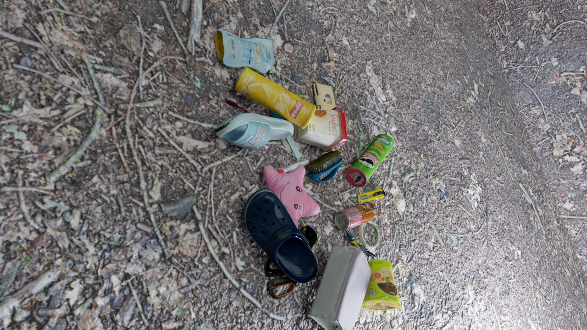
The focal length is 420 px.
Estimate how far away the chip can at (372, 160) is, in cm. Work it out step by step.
Opposite edges: (388, 135), (351, 184)
True span parallel to the image plane ≈ 20.0 cm
Apparent span = √((388 - 351)² + (184 - 135)²) = 61 px
Depth = focal length · true span / apparent span = 420 · 20.0 / 61 = 137.7 cm
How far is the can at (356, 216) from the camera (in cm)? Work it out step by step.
Opposite edges: (335, 223), (376, 209)
True span parallel to the image plane ≈ 13.0 cm
Apparent span = √((376 - 335)² + (223 - 209)²) = 43 px
Depth = focal length · true span / apparent span = 420 · 13.0 / 43 = 127.0 cm
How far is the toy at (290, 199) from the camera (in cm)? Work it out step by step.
Opposite edges: (263, 169), (298, 225)
True span parallel to the image plane ≈ 16.8 cm
Apparent span = √((298 - 263)² + (225 - 169)²) = 66 px
Depth = focal length · true span / apparent span = 420 · 16.8 / 66 = 106.9 cm
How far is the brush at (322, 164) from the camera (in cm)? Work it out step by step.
Opposite edges: (307, 175), (341, 155)
True span parallel to the image plane ≈ 11.4 cm
Apparent span = √((341 - 307)² + (175 - 155)²) = 39 px
Depth = focal length · true span / apparent span = 420 · 11.4 / 39 = 122.8 cm
